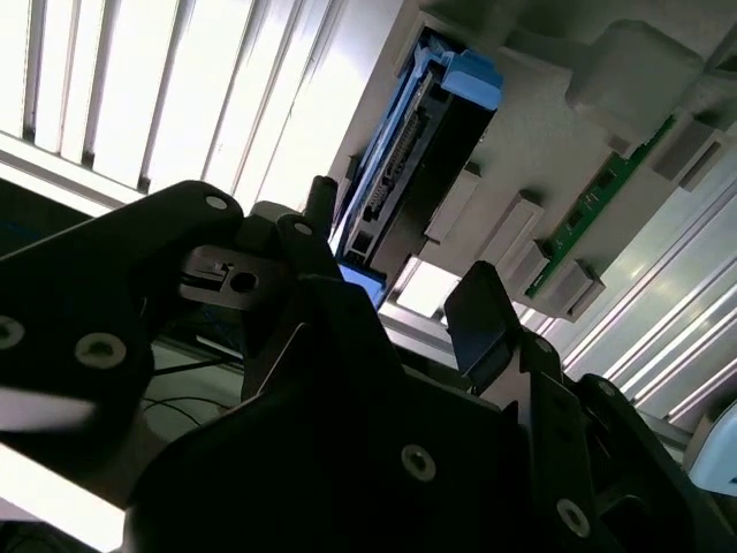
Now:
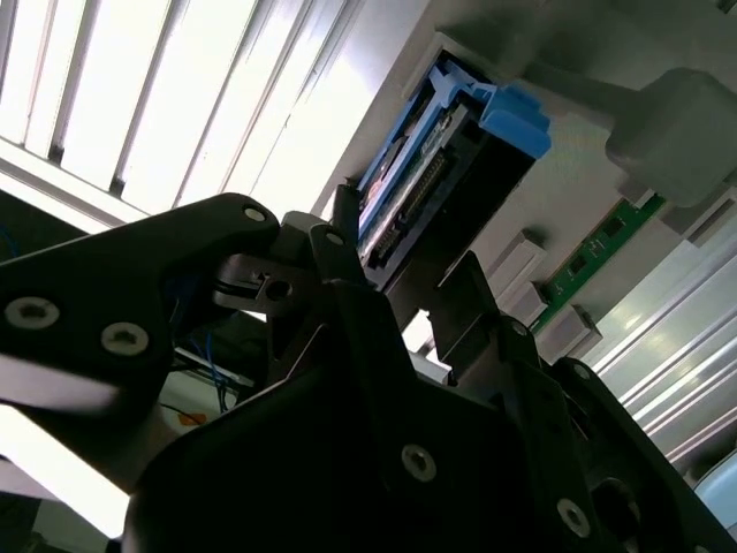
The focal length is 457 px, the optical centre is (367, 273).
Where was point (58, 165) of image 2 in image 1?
[90, 168]
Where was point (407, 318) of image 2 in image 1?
[402, 263]
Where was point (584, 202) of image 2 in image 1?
[576, 158]
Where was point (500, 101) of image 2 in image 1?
[457, 64]
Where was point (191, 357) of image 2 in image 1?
[222, 349]
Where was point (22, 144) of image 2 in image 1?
[58, 153]
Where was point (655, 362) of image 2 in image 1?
[665, 308]
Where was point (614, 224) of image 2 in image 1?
[606, 176]
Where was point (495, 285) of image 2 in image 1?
[498, 249]
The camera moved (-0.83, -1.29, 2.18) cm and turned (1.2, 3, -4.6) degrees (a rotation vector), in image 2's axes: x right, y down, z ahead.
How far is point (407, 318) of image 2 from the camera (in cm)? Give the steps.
Same point in image 1: (402, 263)
Lens distortion: small
Without the rotation = (402, 263) rotated by (-1.2, -3, 4.6) degrees = (378, 274)
Parallax in y = 274 - 318 = -44 px
Pixels from centre = 274 - 273 = 1 px
Depth = (focal length · move down - pixels from centre · move ahead) / parallax = (457 · (-1.29) - 1 · 2.18) / (-44) = (-589.53 - 2.18) / (-44) = -591.71 / (-44) = 13.4 cm
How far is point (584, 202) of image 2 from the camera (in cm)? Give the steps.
Same point in image 1: (576, 158)
Lens distortion: small
Without the rotation = (576, 158) rotated by (-1.2, -3, 4.6) degrees = (555, 186)
Parallax in x = 555 - 584 = -29 px
Pixels from centre = 555 - 367 = 188 px
Depth = (focal length · move right - pixels from centre · move ahead) / parallax = (457 · (-0.83) - 188 · 2.18) / (-29) = (-379.31 - 409.84) / (-29) = -789.15 / (-29) = 27.2 cm
